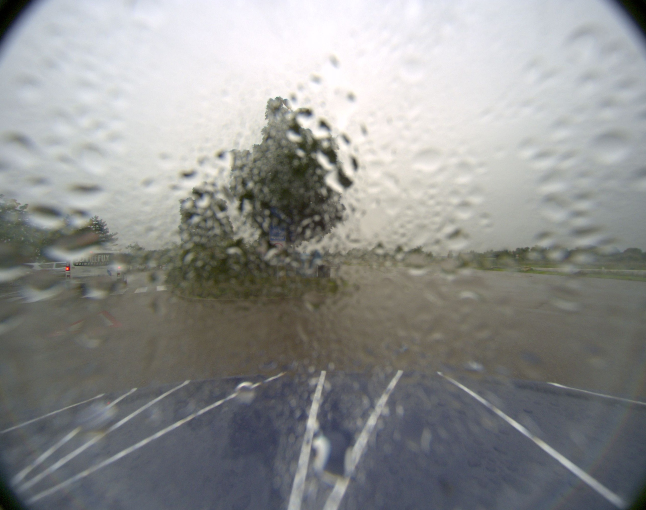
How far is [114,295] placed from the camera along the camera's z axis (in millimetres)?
10512

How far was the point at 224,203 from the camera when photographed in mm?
17143

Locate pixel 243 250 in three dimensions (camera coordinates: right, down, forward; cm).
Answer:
(-461, -41, 1288)

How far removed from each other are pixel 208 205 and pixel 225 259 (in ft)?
23.0

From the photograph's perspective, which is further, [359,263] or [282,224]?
[359,263]

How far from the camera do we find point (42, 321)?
6.19m

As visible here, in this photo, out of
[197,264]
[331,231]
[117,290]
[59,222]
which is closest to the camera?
[331,231]

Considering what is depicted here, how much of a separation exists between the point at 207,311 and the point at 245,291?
1.66 metres

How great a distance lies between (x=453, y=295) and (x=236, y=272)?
1036 cm

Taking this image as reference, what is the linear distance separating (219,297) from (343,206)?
6111 millimetres

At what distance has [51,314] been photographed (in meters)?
6.97

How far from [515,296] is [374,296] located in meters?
5.37

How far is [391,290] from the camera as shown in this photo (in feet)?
35.1

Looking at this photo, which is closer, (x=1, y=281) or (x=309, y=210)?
(x=309, y=210)

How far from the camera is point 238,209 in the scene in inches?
390

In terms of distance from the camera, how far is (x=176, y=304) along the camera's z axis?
7999 mm

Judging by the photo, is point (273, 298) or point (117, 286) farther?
point (117, 286)

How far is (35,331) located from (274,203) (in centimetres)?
671

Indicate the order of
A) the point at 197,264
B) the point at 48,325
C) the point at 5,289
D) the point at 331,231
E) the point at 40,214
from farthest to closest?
1. the point at 40,214
2. the point at 5,289
3. the point at 197,264
4. the point at 331,231
5. the point at 48,325

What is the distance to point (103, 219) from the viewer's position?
2004 inches

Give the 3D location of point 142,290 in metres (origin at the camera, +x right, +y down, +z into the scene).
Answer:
(-9.40, 1.72, 11.72)

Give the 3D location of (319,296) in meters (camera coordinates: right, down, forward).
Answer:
(-0.17, 1.45, 8.43)

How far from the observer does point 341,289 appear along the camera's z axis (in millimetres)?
10028
